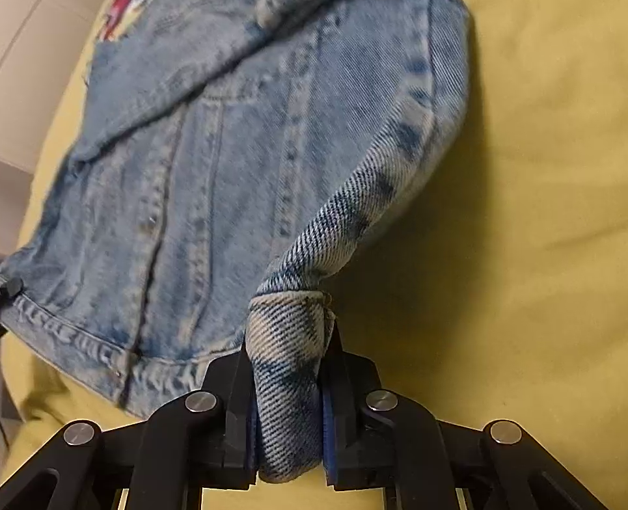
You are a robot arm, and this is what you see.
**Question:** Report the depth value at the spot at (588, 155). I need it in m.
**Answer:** ~0.111 m.

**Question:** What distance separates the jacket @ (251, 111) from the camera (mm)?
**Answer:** ~225 mm.

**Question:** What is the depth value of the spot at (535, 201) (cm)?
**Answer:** ~12.3 cm.

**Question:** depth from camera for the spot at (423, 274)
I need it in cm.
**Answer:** ~14.5 cm.

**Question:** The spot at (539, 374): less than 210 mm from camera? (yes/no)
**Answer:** Yes.

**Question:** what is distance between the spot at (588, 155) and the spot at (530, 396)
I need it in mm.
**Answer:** ~83 mm.

